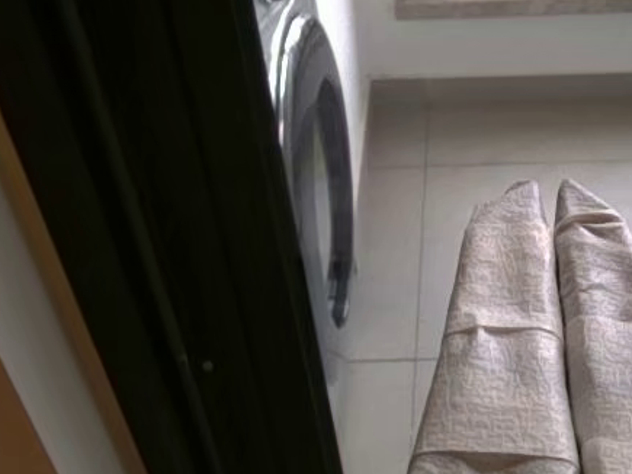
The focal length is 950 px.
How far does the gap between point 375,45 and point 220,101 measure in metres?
1.694

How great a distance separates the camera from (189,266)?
2.050 ft

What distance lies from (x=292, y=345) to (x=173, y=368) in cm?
8.1

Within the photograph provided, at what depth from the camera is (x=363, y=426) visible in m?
1.539

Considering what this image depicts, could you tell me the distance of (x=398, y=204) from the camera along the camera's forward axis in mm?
1970

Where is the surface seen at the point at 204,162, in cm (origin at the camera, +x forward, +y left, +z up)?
(57.4, 6.2, 4.2)

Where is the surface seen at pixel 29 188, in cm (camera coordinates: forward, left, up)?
(54.2, 15.1, 2.5)

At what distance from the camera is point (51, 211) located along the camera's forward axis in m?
0.549

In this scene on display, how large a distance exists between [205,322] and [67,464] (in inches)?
5.14

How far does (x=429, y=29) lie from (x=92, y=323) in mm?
1680

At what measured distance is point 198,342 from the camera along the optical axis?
672 millimetres

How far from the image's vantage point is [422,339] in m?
1.666

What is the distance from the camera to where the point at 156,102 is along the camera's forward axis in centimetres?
55.1

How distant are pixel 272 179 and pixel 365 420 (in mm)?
1028

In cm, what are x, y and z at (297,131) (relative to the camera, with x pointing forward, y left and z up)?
(110.3, 1.7, 11.7)

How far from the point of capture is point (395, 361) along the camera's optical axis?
64.58 inches

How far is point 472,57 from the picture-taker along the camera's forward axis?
7.124ft

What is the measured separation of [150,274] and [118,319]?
1.38 inches
